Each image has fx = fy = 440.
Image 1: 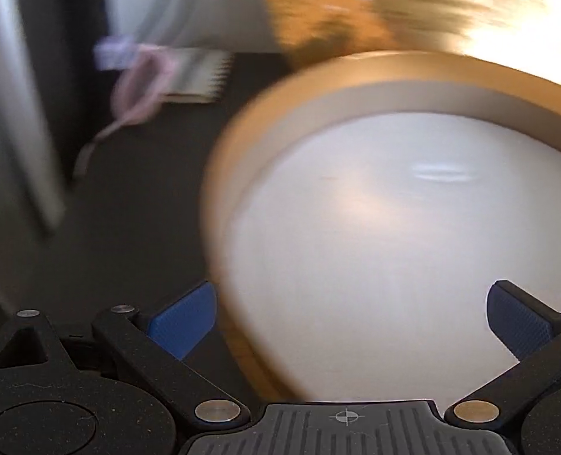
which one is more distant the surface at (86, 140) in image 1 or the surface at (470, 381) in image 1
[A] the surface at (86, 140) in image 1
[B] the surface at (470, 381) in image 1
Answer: [A]
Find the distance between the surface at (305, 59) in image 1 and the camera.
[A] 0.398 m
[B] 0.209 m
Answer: [A]
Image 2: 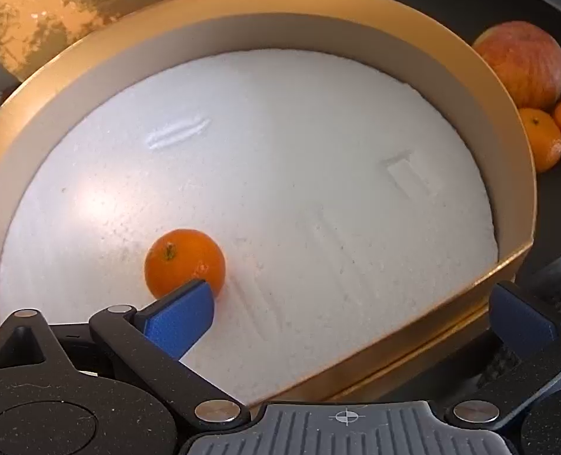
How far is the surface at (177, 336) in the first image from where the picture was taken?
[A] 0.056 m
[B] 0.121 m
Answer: [B]
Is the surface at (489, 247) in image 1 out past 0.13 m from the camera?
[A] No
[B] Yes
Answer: [B]
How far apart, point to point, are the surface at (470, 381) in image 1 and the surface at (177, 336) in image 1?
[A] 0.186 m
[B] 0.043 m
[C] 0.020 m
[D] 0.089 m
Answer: [A]
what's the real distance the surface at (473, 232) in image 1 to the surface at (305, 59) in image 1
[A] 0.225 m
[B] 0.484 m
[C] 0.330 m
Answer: [A]
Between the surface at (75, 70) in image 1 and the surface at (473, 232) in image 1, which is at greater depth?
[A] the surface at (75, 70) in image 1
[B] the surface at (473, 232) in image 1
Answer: [A]
